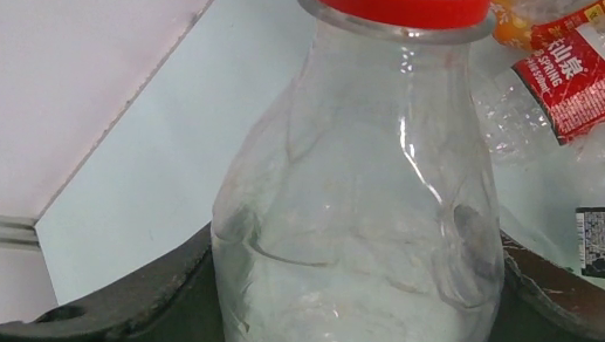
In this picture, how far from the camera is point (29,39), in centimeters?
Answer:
57 centimeters.
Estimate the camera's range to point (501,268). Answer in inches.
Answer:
4 inches.
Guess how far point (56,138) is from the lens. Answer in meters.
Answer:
0.67 meters.
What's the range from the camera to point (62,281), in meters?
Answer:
0.65 meters.
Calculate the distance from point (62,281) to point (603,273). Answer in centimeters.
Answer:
60 centimeters.
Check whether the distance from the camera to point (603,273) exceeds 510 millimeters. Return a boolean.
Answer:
False
